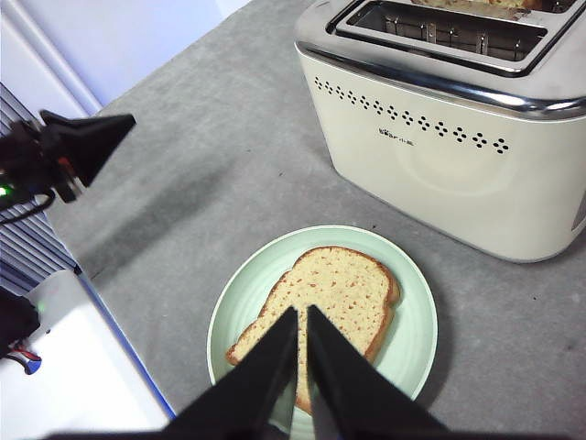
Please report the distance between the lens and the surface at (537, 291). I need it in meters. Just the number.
0.342
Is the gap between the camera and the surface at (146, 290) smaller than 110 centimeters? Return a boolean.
true
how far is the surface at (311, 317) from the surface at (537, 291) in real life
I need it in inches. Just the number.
11.9
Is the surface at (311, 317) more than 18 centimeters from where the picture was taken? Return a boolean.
false
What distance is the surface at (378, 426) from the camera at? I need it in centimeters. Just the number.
6.6
